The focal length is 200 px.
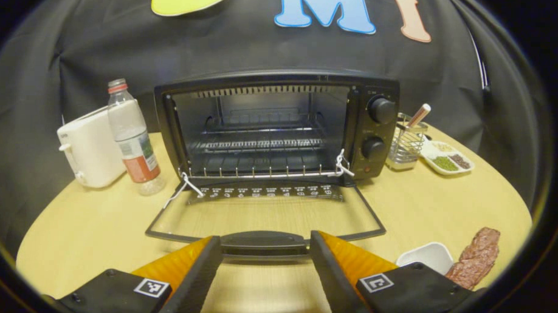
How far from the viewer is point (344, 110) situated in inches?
10.44

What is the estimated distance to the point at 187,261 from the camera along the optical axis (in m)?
0.095

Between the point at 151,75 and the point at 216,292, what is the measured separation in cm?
68.2

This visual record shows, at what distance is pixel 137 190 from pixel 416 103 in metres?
0.951

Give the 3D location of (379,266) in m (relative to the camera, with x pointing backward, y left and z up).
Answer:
(-0.083, -0.059, -0.071)

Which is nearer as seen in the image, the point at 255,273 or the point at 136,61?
the point at 255,273

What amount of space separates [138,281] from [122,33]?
80.6 centimetres

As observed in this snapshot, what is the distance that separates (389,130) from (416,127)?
9.7 centimetres

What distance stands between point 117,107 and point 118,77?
46.8cm

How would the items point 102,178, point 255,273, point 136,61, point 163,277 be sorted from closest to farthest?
point 163,277 < point 255,273 < point 102,178 < point 136,61

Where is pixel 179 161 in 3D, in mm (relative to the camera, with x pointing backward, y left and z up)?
(-288, 162, -10)

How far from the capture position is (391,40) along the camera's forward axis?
0.492 meters

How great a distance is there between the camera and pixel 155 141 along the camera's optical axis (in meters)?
0.529

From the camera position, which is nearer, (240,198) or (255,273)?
(255,273)

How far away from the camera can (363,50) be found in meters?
0.512

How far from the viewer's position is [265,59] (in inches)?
20.38

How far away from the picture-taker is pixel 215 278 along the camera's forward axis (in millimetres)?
170

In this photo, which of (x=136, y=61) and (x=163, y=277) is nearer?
(x=163, y=277)

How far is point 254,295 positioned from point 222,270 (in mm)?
52

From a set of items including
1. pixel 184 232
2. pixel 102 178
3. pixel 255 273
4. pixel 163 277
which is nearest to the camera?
pixel 163 277

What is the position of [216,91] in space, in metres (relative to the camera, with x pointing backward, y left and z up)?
(-0.224, 0.077, 0.093)

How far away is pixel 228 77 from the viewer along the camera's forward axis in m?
0.211

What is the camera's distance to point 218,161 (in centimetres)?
33.6
